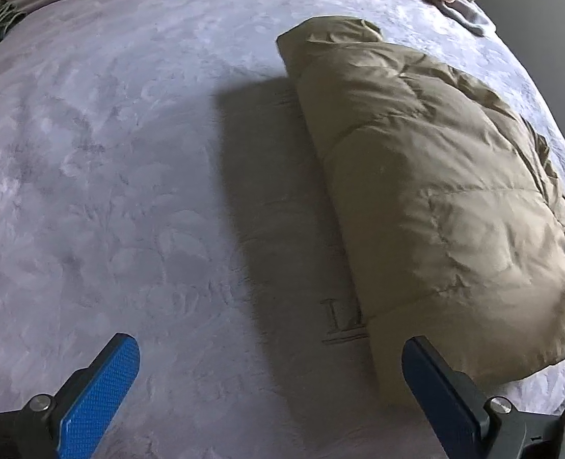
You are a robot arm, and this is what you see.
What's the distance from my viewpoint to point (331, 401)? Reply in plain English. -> From the lens, point (331, 401) is about 20.7 cm away.
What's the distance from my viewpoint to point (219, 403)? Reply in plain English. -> From the lens, point (219, 403) is about 20.4 cm away.
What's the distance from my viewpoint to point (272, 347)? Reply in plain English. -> From the lens, point (272, 347) is about 22.7 cm away.
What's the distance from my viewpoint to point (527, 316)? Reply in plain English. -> From the lens, point (527, 316) is about 14.6 cm away.
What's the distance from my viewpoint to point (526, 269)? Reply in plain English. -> From the lens, point (526, 269) is about 16.0 cm away.
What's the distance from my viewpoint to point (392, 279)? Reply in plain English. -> From the lens, point (392, 279) is about 17.8 cm away.
